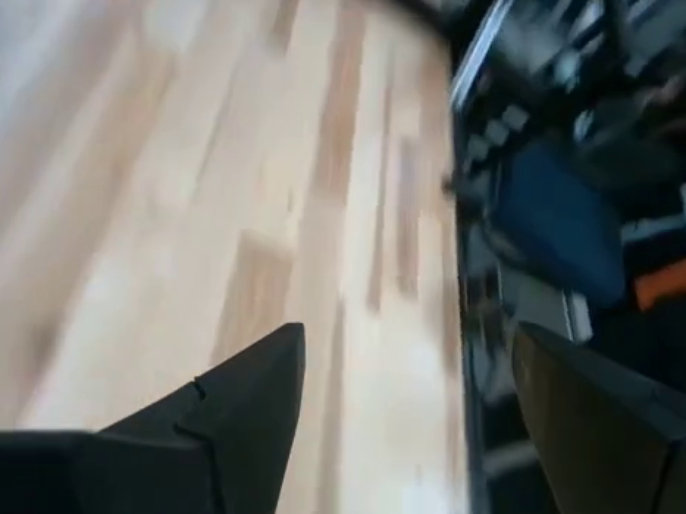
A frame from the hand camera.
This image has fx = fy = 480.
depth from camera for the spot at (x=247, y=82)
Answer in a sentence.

That's 45.7 centimetres.

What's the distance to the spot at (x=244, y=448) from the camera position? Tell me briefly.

About 7.1 centimetres.

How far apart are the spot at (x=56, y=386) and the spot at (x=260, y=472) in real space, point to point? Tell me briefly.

Roughly 24.7 centimetres.

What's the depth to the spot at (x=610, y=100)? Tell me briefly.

Around 73.5 centimetres.

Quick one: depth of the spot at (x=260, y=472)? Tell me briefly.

7.8 centimetres, roughly.

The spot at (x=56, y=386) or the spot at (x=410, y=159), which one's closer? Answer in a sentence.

The spot at (x=56, y=386) is the nearer one.

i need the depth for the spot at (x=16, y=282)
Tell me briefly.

28.5 centimetres.

